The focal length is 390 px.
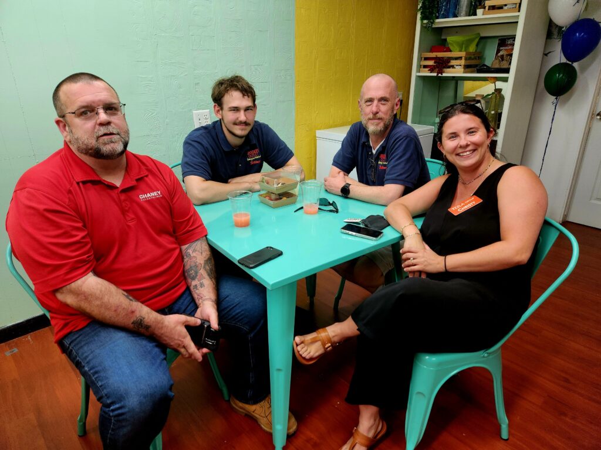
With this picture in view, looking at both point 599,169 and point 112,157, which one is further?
point 599,169

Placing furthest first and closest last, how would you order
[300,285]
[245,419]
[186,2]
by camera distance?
[300,285]
[186,2]
[245,419]

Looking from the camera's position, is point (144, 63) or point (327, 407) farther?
point (144, 63)

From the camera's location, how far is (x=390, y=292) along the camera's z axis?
1297 mm

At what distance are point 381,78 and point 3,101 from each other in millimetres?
1880

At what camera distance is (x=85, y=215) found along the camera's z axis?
4.15 ft

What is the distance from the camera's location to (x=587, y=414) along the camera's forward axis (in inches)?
64.9

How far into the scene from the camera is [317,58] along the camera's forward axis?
3074 mm

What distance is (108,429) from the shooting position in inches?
44.4

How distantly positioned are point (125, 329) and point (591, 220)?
13.2 ft

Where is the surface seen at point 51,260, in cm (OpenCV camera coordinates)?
(-74, 11, 117)

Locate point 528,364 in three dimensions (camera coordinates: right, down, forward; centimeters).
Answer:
(114, 70, 195)

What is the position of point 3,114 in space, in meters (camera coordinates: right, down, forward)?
(-1.45, -0.54, 1.91)

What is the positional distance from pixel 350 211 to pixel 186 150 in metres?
0.91

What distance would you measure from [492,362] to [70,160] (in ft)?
5.31

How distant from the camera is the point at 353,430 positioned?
155cm

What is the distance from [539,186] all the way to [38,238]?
162 cm

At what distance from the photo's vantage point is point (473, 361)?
4.45ft

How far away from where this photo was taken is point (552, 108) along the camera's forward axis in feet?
11.4

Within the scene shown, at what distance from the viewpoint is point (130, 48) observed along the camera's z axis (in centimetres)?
219

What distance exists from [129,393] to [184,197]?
737 mm

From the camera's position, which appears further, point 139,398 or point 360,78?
point 360,78

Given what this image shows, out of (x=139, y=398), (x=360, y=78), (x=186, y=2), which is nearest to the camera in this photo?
(x=139, y=398)
